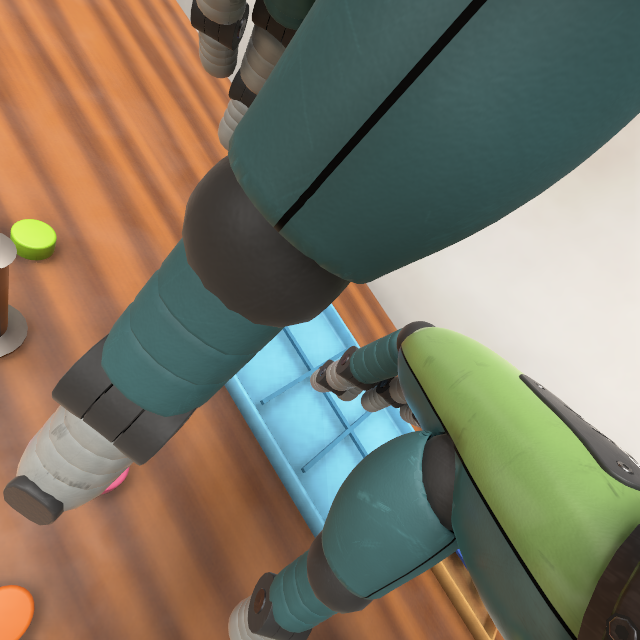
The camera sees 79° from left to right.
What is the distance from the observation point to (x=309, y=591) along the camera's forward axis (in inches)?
4.39

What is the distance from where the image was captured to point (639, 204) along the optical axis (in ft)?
1.774

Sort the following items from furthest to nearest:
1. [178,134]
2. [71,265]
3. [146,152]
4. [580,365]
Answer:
[580,365]
[178,134]
[146,152]
[71,265]

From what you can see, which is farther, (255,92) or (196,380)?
(255,92)

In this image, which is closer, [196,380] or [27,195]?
[196,380]

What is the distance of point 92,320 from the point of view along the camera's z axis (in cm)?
30.2

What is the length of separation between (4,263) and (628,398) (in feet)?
2.597

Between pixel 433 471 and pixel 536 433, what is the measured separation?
2.4 cm

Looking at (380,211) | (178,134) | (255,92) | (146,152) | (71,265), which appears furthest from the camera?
(178,134)

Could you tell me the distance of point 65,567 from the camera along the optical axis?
0.226 metres

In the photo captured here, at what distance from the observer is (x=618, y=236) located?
0.566 metres

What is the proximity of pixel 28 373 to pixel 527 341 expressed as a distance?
0.708 meters

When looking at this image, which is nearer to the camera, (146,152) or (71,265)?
(71,265)

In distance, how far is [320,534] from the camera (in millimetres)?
116

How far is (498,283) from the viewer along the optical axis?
689 millimetres

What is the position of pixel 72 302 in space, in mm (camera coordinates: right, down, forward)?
(-191, -14, 299)

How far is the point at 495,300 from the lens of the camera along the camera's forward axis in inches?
27.61

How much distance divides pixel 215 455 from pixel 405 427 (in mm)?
213

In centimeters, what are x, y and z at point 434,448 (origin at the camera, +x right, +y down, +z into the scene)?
(2.8, 3.1, 9.4)

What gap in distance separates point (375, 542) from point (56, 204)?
36.8 cm

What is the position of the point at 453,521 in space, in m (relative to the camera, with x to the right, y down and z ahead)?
(0.029, 0.043, 0.083)

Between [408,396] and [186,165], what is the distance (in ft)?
1.390

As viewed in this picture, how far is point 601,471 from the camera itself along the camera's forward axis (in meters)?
0.073
